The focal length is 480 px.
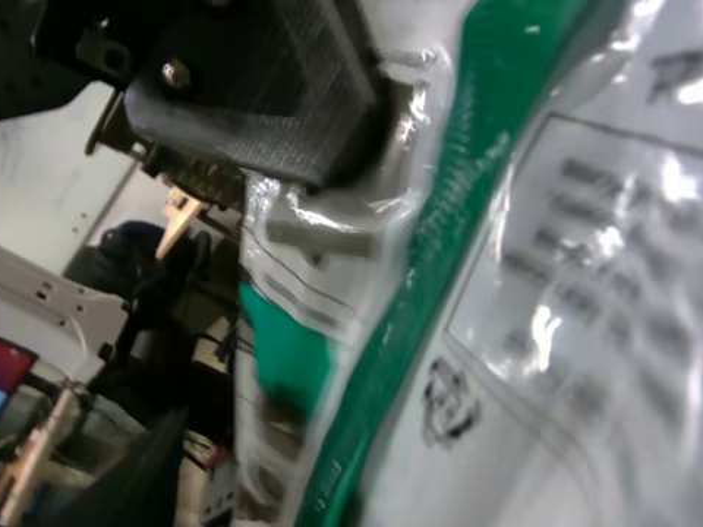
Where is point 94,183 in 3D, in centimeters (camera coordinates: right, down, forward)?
(-149.4, -46.5, 261.5)

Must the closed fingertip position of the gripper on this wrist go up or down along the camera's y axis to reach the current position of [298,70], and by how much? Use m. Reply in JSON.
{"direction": "up", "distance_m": 0.070}

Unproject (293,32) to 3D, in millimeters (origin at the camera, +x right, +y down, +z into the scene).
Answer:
(-11, -44, 89)

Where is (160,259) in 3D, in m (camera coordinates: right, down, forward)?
(-0.962, -0.018, 2.305)

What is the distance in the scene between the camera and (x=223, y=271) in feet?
8.404

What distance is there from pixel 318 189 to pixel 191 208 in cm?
240.6

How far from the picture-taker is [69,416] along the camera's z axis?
137.5 centimetres

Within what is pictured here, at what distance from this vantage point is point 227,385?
1.478ft

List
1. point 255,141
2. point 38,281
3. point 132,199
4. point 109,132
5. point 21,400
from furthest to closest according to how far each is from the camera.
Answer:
point 132,199 → point 21,400 → point 109,132 → point 38,281 → point 255,141

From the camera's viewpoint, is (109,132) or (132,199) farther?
(132,199)

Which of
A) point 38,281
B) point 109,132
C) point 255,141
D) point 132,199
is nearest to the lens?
point 255,141

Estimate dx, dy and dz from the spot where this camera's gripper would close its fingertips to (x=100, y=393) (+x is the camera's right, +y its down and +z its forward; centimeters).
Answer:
(-19.5, 7.2, 27.3)

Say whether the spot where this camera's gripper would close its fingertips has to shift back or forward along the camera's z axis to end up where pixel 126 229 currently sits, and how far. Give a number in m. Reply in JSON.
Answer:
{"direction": "forward", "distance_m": 2.379}

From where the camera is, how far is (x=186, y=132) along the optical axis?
0.107 metres

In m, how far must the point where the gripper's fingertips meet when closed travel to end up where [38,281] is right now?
0.345

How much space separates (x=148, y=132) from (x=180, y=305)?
8.290ft

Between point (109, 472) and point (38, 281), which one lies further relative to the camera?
point (38, 281)

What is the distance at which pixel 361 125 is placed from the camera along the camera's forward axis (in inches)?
3.07

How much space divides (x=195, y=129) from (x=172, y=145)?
0.035 ft

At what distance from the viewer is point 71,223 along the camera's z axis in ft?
8.582

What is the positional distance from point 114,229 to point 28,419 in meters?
1.223

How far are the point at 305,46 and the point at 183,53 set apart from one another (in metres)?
0.041

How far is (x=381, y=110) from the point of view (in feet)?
0.270

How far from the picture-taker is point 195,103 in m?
0.107

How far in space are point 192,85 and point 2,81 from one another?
0.157 metres

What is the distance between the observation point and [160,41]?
0.115 meters

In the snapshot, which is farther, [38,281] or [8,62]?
[38,281]
